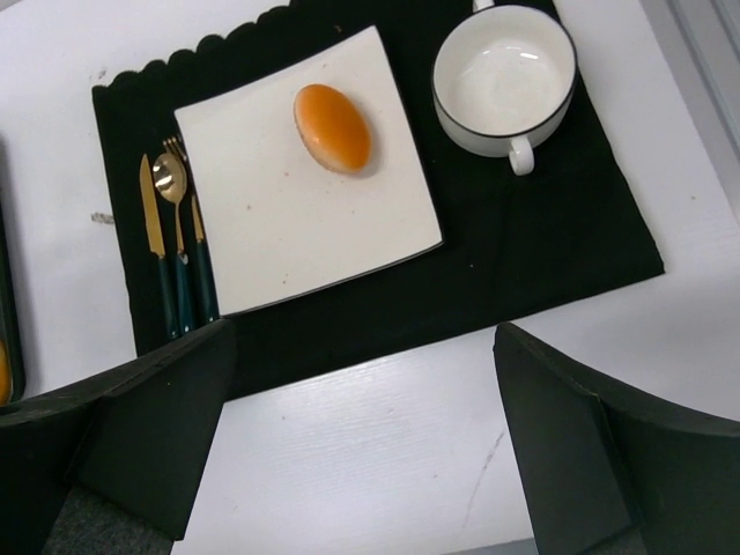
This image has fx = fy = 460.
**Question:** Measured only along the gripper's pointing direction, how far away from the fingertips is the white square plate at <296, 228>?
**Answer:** 21.3cm in the pointing direction.

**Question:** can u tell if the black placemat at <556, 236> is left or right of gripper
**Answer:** Going by the photo, right.

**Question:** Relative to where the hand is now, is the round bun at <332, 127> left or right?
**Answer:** Easy: left.

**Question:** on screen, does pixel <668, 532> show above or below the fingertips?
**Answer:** In the photo, pixel <668, 532> is below the fingertips.

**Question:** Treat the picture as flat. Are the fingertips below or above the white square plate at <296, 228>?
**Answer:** In the picture, the fingertips are below the white square plate at <296, 228>.

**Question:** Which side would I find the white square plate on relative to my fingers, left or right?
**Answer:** Looks like left.

